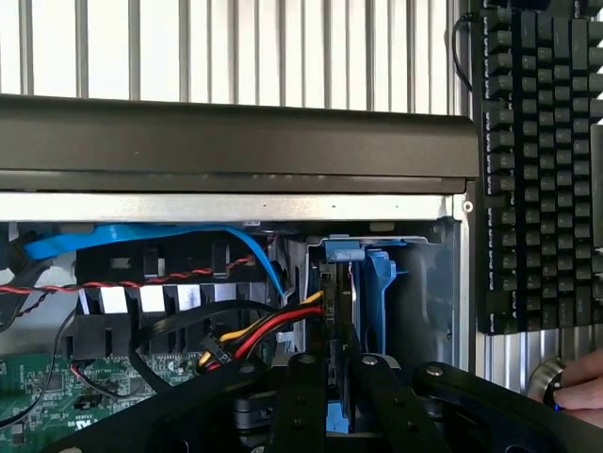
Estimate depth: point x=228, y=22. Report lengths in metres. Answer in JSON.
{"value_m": 0.316}
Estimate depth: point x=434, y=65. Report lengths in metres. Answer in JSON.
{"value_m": 0.346}
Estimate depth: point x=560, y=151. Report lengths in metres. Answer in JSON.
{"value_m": 0.331}
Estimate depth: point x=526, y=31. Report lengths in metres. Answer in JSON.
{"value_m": 0.318}
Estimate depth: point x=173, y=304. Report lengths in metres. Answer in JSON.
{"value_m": 0.217}
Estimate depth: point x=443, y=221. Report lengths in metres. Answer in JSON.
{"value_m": 0.175}
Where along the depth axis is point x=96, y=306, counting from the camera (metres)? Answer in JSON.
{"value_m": 0.209}
